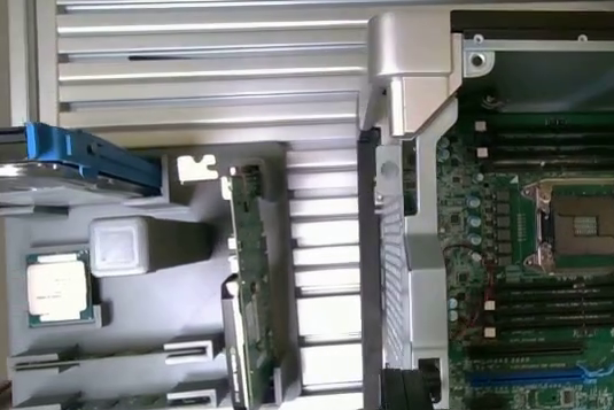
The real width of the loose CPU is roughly 47 mm.
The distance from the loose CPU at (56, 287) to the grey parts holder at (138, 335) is 69 mm.
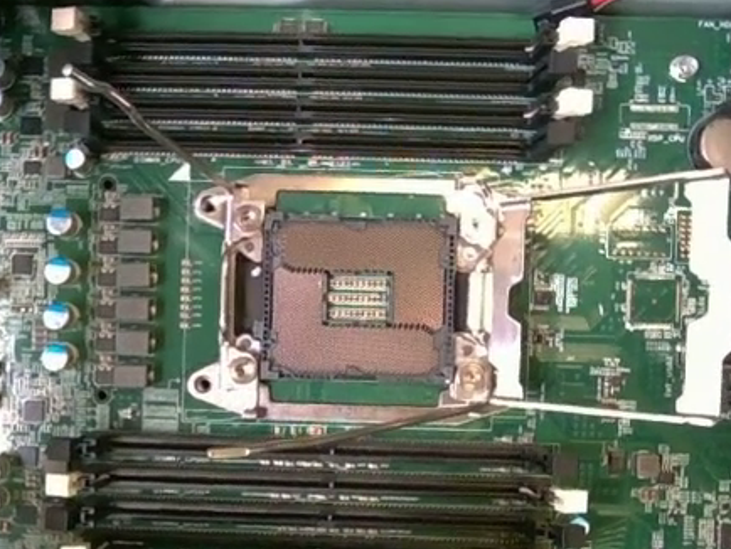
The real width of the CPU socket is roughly 58 mm.
